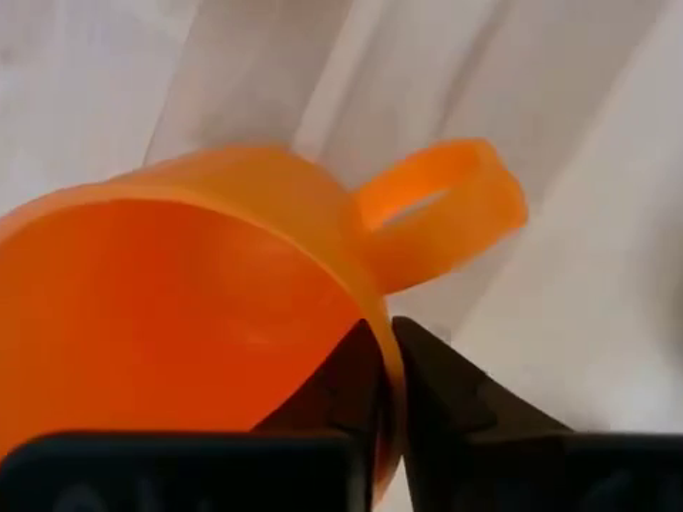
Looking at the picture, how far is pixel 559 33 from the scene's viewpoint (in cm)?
16.6

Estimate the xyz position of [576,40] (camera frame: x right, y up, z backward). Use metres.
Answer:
(0.085, 0.078, -0.167)

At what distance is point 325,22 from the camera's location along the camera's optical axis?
0.168 metres

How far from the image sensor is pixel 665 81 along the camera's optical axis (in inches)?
6.65

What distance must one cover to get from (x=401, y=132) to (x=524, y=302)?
0.289 ft

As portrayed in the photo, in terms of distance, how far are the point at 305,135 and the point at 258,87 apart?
0.082 ft

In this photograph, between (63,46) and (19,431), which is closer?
(19,431)

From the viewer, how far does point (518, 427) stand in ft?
0.190

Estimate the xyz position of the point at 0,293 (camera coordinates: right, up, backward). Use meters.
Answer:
(-0.075, -0.008, -0.100)

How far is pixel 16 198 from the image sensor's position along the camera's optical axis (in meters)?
0.191

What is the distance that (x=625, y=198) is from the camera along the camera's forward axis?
0.182 m

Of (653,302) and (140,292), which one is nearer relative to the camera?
(140,292)

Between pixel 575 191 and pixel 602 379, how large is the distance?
0.087 meters

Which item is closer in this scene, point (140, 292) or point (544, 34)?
point (140, 292)

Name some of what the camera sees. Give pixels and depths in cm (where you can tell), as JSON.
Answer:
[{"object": "loop handle", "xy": [453, 199]}, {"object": "orange cup", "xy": [152, 327], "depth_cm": 14.4}]

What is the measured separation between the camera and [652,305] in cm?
19.2

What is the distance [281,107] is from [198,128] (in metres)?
0.034

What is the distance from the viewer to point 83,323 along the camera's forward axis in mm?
124
